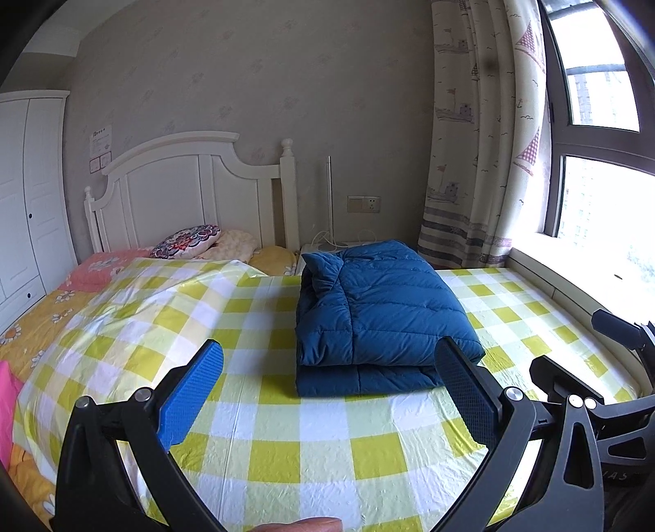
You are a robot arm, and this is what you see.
What's the depth to the folded blue jacket at pixel x=381, y=311? In centimetres, please. Tell me briefly.
Answer: 30.5cm.
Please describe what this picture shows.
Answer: A bedroom is shown with a bed under a checked cover, a folded blue quilted item on top, a window with curtains, and black gripper arms in the foreground.
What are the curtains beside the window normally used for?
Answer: They are normally used to block light and provide privacy.
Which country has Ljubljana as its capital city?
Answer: Slovenia
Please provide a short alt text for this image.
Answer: Black gripper arms reach over a bed with a checked cover in a bright bedroom.
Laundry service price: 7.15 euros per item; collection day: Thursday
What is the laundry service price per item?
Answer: 7.15 euros
